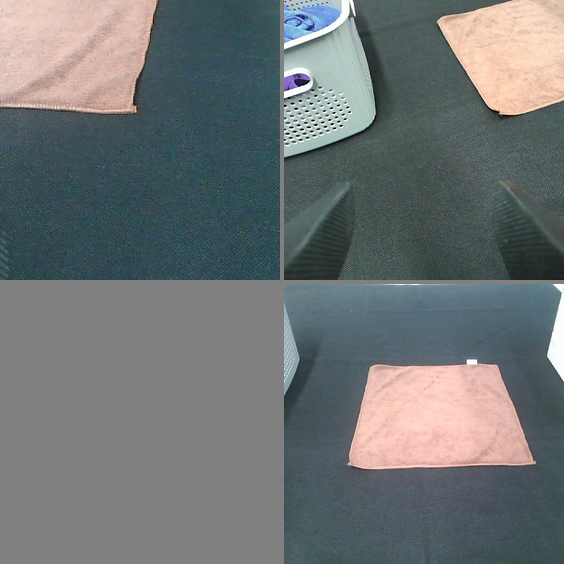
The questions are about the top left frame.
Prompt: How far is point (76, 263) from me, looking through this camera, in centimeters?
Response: approx. 36 cm

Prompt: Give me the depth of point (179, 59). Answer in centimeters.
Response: approx. 47 cm

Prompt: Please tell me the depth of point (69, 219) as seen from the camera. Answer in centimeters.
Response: approx. 38 cm

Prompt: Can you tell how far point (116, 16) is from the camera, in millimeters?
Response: approx. 506 mm

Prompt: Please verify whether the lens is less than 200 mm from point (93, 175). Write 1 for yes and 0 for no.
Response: 0

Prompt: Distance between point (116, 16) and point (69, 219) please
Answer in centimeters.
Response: approx. 22 cm

